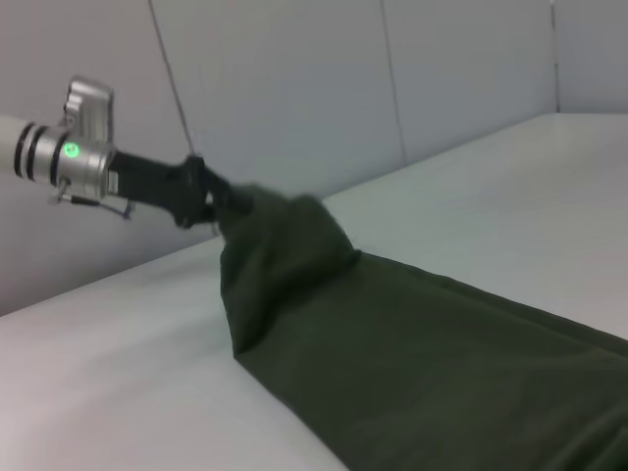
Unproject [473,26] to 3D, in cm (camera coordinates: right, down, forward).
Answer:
(30.0, -40.9, 117.0)

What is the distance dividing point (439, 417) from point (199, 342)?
312 mm

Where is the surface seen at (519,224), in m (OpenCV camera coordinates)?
(0.250, -0.015, 0.749)

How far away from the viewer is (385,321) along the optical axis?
0.599 m

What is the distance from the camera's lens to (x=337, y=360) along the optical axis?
0.556 m

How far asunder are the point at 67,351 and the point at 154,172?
0.254 m

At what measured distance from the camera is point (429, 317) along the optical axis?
22.84 inches

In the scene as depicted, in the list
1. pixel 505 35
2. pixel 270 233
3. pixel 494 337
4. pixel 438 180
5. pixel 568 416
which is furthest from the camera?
pixel 505 35

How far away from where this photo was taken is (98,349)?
0.692 m

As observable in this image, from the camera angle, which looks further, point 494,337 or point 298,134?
point 298,134

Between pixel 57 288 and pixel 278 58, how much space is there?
512 mm

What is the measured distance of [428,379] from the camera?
0.486m

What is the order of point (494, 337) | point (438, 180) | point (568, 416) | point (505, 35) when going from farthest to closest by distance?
point (505, 35), point (438, 180), point (494, 337), point (568, 416)

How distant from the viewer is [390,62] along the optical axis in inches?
43.81

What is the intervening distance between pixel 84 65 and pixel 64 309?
0.348 metres

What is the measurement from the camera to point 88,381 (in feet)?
2.063

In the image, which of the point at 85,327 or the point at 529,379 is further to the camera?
the point at 85,327

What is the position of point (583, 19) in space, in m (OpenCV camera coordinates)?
(0.511, -0.422, 1.164)

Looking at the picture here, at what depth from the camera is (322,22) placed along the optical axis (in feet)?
3.370

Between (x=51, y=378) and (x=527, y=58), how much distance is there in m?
1.073

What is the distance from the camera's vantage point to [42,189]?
2.867ft

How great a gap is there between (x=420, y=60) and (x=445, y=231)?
18.90 inches
